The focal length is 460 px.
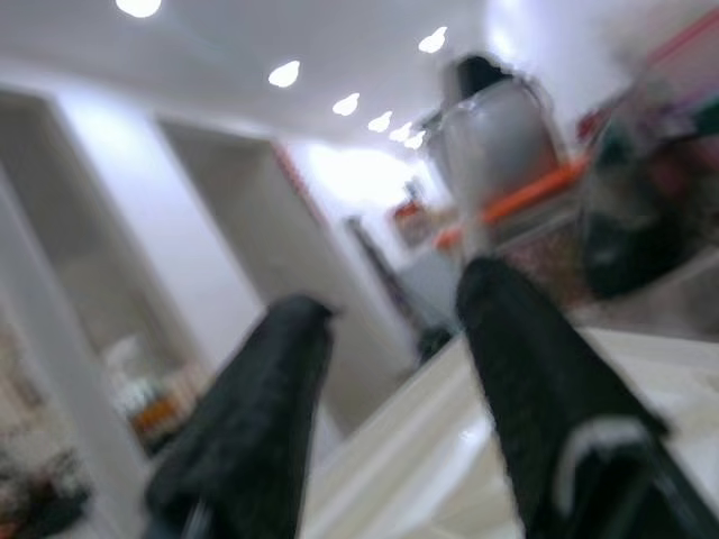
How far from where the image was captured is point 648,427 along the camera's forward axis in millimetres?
64

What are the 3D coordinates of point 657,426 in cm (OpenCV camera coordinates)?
(4.2, 2.2, 6.5)

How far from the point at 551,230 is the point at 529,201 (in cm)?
7.6

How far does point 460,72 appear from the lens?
1.033 metres

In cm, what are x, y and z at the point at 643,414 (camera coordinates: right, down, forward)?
(4.0, 2.1, 6.5)

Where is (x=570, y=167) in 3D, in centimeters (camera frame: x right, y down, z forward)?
(42.0, -21.0, 93.8)

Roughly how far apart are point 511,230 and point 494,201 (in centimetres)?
8.1

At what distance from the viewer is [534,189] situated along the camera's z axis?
0.963m

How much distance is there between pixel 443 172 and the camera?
105.2cm

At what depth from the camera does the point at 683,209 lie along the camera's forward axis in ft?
3.072

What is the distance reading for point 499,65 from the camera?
39.90 inches

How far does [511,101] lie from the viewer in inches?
39.90

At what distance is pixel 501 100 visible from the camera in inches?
39.80

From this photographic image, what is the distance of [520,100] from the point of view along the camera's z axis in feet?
3.340
